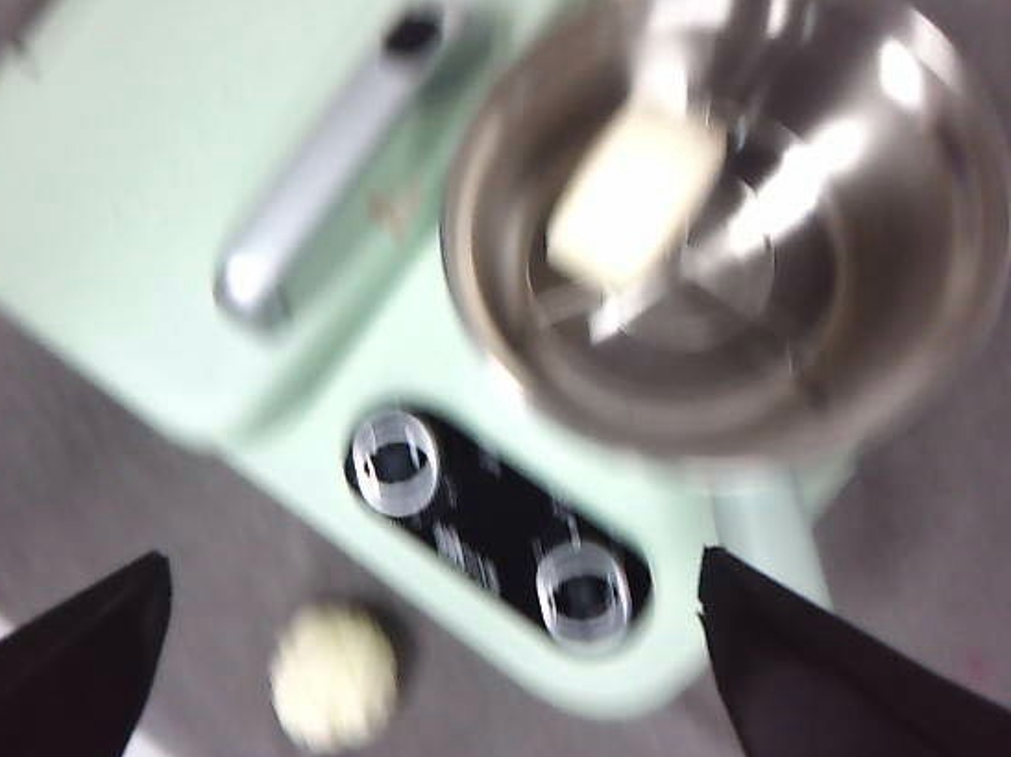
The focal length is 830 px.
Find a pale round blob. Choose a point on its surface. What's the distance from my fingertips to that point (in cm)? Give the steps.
Where the fingertips would meet: pixel (440, 577), depth ≈ 12.3 cm
Pale round blob: pixel (335, 678), depth ≈ 35.5 cm
Forward = object depth - fingertip depth = 35.5 - 12.3 = 23.2 cm
Right of the fingertips ≈ -4.3 cm
Down from the fingertips ≈ 9.8 cm
Distance = √(forward² + right² + down²) = √(23.2² + (-4.3)² + 9.8²) = 25.5 cm
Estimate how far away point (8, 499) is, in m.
0.414
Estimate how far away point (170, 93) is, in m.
0.316
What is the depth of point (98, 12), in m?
0.325
